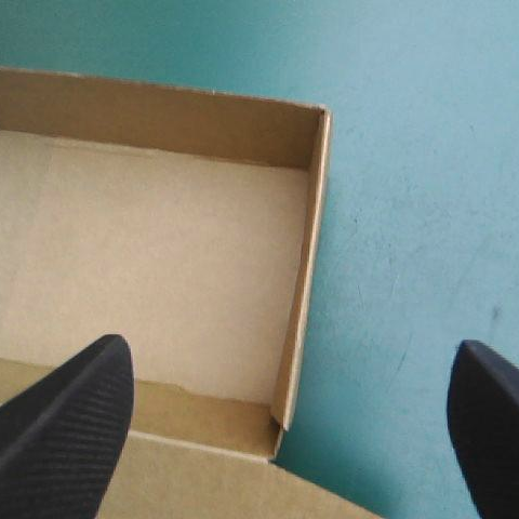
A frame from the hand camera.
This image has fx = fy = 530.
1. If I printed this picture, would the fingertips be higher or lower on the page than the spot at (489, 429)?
higher
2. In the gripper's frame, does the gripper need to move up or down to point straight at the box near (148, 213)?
down
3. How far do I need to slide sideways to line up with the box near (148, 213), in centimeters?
10.5 left
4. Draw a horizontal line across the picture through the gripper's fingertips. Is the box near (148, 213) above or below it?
above
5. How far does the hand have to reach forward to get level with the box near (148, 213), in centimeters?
28.0
